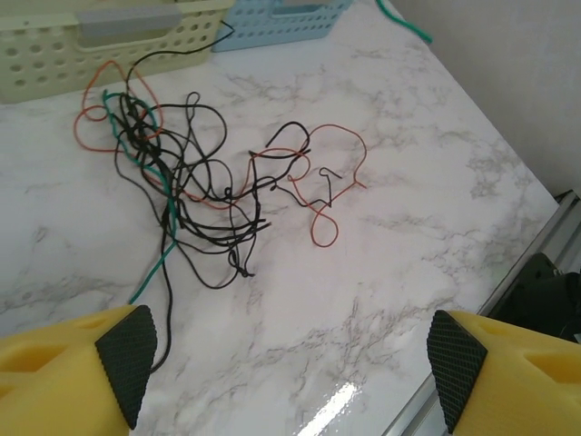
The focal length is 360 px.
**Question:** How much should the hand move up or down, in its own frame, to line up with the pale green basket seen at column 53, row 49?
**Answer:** 55 mm up

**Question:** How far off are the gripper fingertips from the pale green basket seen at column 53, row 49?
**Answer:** 280 mm

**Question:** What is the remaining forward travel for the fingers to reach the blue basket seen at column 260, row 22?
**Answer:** 380 mm

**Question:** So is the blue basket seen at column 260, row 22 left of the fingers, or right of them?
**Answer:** left

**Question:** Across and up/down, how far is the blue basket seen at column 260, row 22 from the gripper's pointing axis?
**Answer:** 40 mm left; 71 mm up

